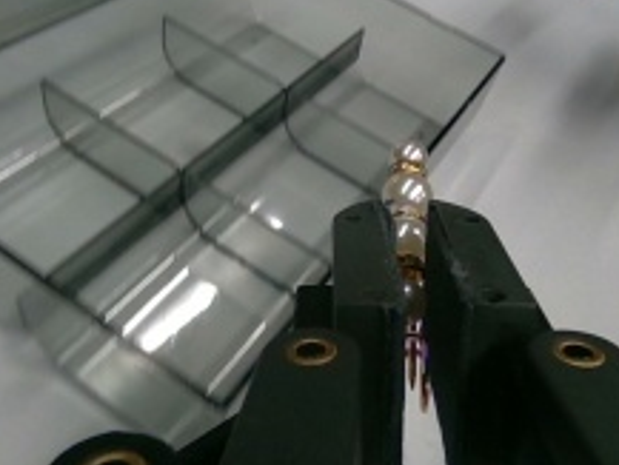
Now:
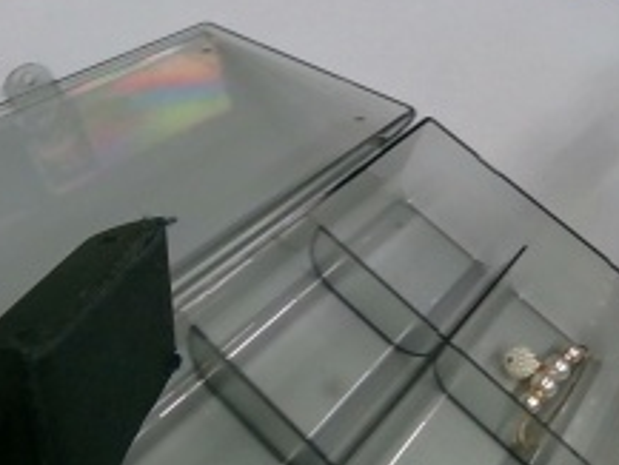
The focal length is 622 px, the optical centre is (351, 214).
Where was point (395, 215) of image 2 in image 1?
[251, 34]
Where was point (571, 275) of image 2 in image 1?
[406, 45]
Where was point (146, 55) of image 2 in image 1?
out of view
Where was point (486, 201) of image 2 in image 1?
out of view
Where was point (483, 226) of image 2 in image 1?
[327, 24]
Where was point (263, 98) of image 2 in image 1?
out of view
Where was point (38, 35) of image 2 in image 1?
out of view
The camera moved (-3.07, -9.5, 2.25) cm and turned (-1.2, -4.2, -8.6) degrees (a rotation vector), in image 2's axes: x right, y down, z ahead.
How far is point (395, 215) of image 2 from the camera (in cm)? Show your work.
Same point in image 1: (251, 34)
Lens distortion: small
Without the rotation = (251, 34) rotated by (1.2, 4.2, 8.6) degrees = (326, 12)
Parallax in y = 12 - 215 = -203 px
Pixels from centre = 12 - 214 = -202 px
Depth = (focal length × move down - pixels from centre × move ahead) / parallax = (622 × (-9.5) - (-202) × 2.25) / (-203) = (-5909 - (-454.5)) / (-203) = -5454.5 / (-203) = 26.9 cm
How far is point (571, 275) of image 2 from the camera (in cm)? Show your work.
Same point in image 1: (406, 45)
Lens distortion: small
Without the rotation = (406, 45) rotated by (1.2, 4.2, 8.6) degrees = (479, 43)
Parallax in y = 43 - 275 = -232 px
Pixels from centre = 43 - 214 = -171 px
Depth = (focal length × move down - pixels from centre × move ahead) / parallax = (622 × (-9.5) - (-171) × 2.25) / (-232) = (-5909 - (-384.75)) / (-232) = -5524.25 / (-232) = 23.8 cm
